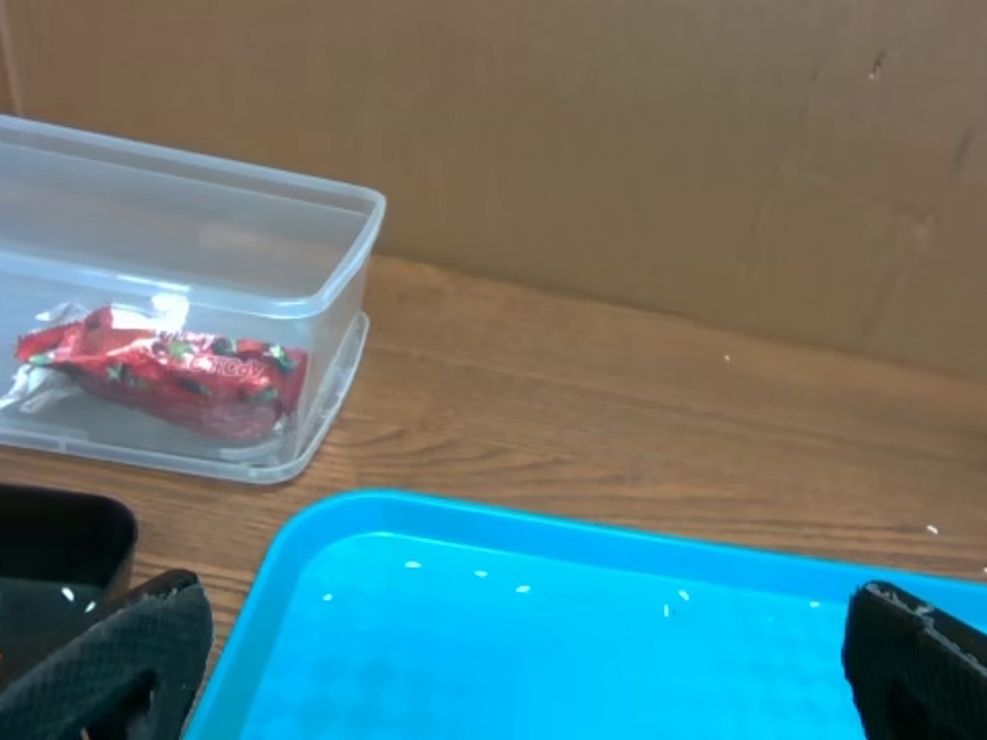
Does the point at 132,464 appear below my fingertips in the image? No.
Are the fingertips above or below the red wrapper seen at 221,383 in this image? In the image, the fingertips are below the red wrapper seen at 221,383.
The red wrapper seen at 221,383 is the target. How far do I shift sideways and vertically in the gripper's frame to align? To line the gripper up with the red wrapper seen at 221,383 in its own frame, it should move 14.1 cm to the left and 6.6 cm down.
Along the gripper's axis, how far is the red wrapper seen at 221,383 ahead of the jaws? For the fingertips to be even with the red wrapper seen at 221,383, the arm must advance 20.0 cm.
